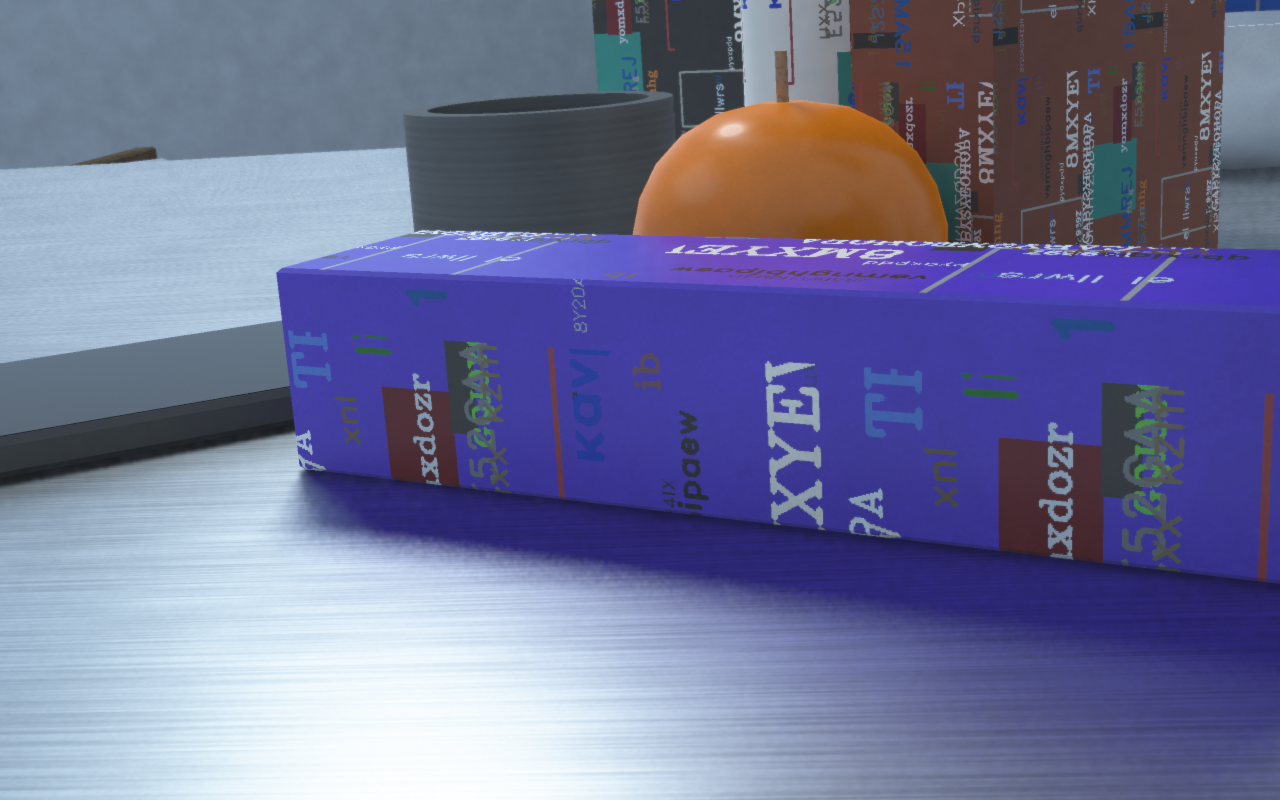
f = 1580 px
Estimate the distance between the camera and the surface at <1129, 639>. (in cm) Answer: 20.2 cm.
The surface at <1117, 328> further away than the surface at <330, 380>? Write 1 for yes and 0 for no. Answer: 0
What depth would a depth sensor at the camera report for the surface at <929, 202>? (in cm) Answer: 31.0 cm.
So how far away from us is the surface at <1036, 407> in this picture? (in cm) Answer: 22.6 cm.
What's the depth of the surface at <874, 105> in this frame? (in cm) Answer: 34.5 cm.
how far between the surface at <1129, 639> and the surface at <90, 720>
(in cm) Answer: 13.1 cm.
